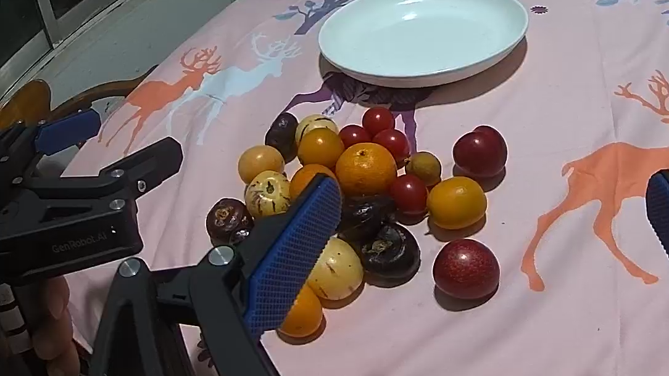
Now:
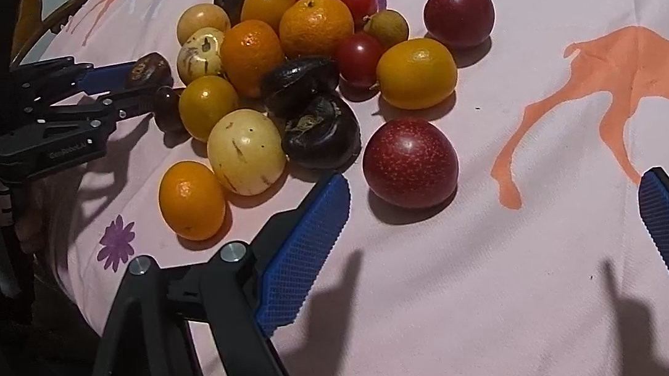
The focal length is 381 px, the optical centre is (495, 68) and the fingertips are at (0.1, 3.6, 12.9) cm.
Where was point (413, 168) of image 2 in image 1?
[473, 273]
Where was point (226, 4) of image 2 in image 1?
[278, 143]
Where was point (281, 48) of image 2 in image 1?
[341, 188]
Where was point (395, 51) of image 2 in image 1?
[440, 189]
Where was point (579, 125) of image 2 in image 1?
[579, 227]
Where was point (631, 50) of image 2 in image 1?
[613, 164]
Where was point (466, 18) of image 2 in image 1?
[487, 156]
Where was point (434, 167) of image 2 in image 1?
[486, 271]
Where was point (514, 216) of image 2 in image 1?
[540, 296]
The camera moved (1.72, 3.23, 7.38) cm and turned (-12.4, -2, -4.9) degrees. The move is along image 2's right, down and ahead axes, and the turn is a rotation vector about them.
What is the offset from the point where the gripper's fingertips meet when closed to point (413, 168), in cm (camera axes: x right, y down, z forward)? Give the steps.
Match in image 1: (473, 273)
Lens distortion: large, but it has little effect on this depth
Corrected for the turn = (473, 273) rotated by (12.4, 2, 4.9) degrees = (475, 174)
Disparity in x = 475 - 413 = 62 px
Pixels from centre = 475 - 495 = -20 px
Depth = (focal length * move right - pixels from centre * move ahead) / disparity = (381 * 1.72 - (-20) * 7.38) / 62 = (655.32 - (-147.6)) / 62 = 802.92 / 62 = 13.0 cm
Right of the camera = (x - centre x) * depth / focal length = (413 - 495) * 13.0 / 381 = -2.8 cm
Down from the camera = (y - centre y) * depth / focal length = (168 - 68) * 13.0 / 381 = 3.4 cm
From the fingertips = (right, down, depth) - fingertips = (-2.8, 3.4, 13.0) - (0.1, 3.6, 12.9) = (-2.9, -0.2, 0.1) cm
Between the fingers? maybe
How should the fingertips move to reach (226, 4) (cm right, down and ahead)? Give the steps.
Match in image 1: (278, 143)
Lens distortion: too large to triangulate
Depth ~ 22.5 cm
Right of the camera ~ -19.7 cm
Down from the camera ~ -4.7 cm
From the fingertips = (right, down, depth) - fingertips = (-19.7, -4.7, 22.5) - (0.1, 3.6, 12.9) = (-19.8, -8.3, 9.6) cm
Between the fingers? no
